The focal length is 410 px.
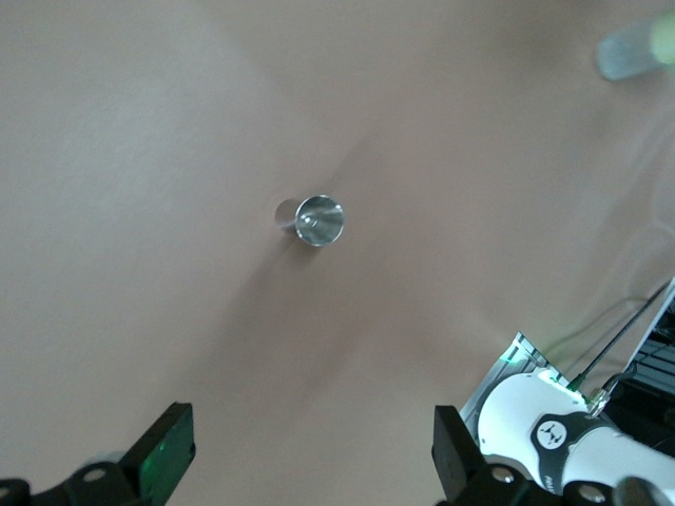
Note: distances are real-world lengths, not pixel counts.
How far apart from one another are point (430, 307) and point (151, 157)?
1.311 feet

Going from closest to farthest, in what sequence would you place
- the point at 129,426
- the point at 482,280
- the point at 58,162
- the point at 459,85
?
the point at 58,162, the point at 129,426, the point at 459,85, the point at 482,280

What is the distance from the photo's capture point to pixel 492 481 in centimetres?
10.0

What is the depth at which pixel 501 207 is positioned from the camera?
1.972ft

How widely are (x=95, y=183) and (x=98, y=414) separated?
9.71 inches

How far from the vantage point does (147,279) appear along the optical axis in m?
0.440

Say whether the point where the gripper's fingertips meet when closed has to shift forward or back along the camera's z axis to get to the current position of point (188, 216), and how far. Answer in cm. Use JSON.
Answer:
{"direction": "forward", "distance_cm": 28.3}

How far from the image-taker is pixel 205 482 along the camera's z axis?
48.8 centimetres

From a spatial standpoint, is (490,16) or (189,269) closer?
(189,269)

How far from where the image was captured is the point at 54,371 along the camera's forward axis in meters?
0.418

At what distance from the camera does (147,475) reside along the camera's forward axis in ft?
0.379

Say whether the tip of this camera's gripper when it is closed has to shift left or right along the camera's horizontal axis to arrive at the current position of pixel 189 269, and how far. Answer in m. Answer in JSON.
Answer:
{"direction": "left", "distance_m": 0.159}

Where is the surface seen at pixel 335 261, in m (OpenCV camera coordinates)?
(-0.007, 0.006, 0.517)

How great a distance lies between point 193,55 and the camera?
0.431m

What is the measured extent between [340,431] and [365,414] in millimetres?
41

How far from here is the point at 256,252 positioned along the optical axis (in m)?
0.480

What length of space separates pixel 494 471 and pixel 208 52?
468 millimetres

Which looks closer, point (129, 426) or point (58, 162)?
point (58, 162)

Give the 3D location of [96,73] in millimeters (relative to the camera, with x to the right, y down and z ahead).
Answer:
(-243, -183, 401)

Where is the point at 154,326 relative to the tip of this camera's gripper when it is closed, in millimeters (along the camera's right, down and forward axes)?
(-195, 14, 284)

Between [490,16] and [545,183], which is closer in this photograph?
[490,16]

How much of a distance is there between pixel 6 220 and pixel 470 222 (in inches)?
21.40

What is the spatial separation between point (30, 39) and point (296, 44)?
0.849 ft

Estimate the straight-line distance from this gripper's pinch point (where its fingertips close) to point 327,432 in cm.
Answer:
41.3

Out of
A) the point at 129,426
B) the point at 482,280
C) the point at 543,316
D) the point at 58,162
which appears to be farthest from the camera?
the point at 543,316

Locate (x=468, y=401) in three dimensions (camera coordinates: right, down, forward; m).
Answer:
(0.195, 0.219, 0.621)

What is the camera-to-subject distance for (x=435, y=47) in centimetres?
53.2
